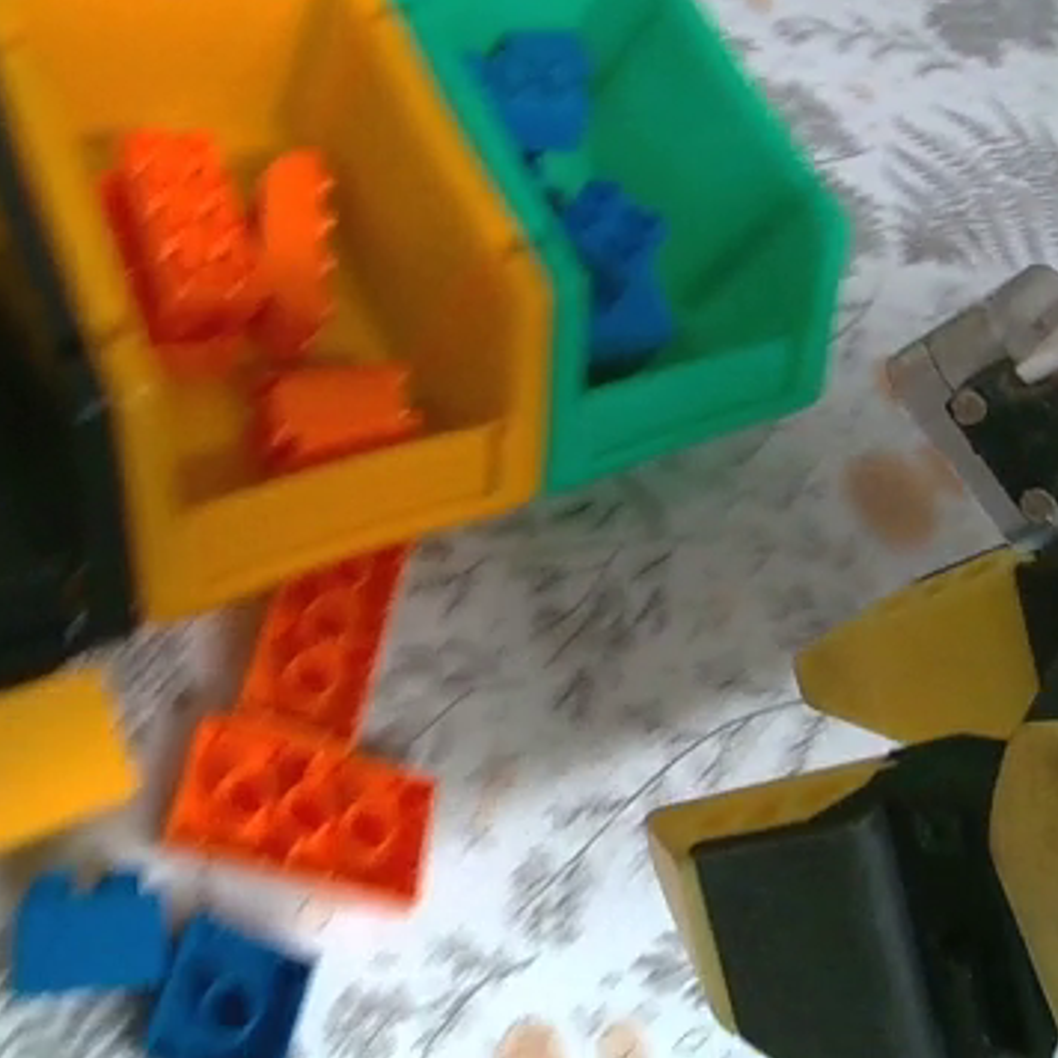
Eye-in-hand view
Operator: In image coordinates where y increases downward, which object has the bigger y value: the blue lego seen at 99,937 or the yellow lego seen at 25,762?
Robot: the blue lego
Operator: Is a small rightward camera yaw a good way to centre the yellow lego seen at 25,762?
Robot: no
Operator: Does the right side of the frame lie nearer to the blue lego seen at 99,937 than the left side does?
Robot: no
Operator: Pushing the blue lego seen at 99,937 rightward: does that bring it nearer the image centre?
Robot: yes
